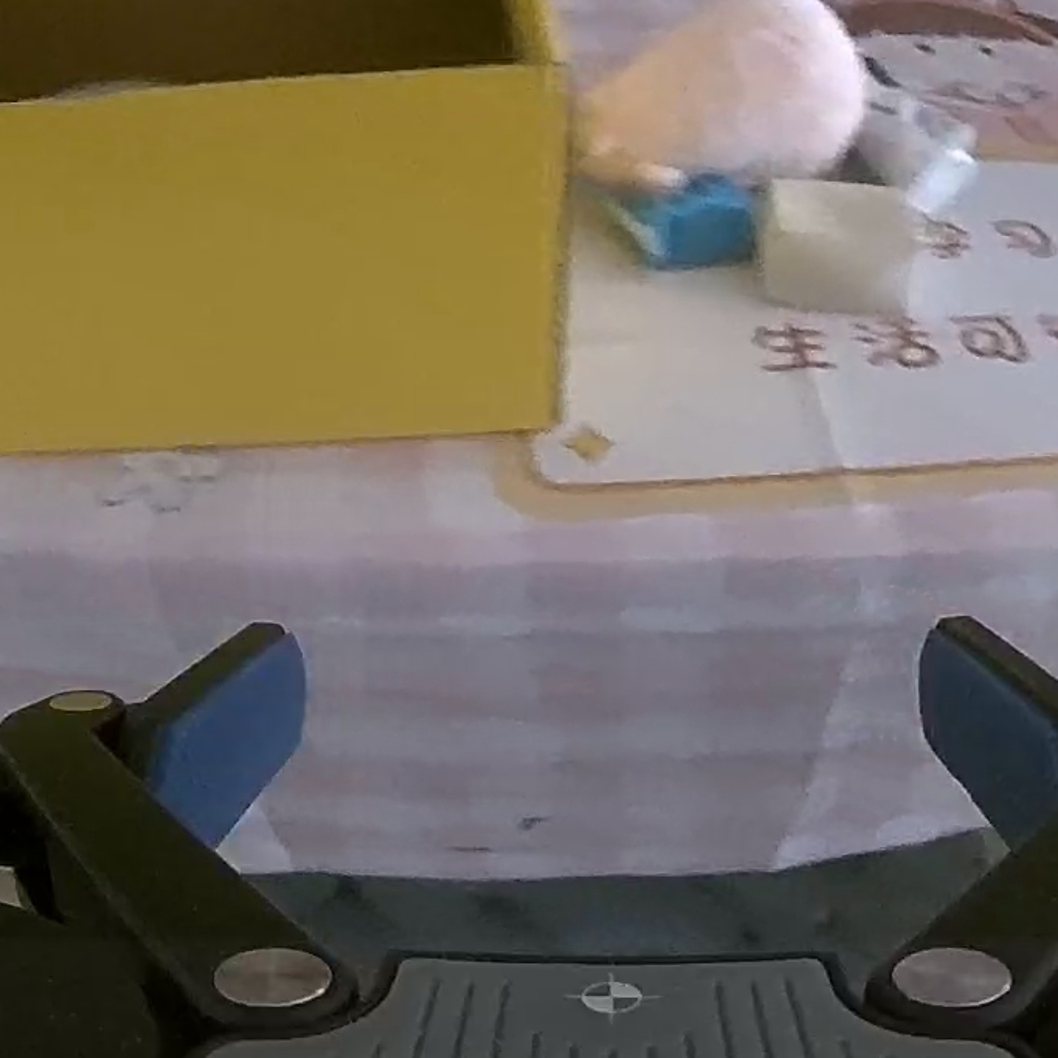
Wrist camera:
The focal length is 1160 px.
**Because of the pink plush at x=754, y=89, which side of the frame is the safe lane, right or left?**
left

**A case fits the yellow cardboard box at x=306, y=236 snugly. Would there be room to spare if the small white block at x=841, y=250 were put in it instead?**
yes

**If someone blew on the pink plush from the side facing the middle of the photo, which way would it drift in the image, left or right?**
right

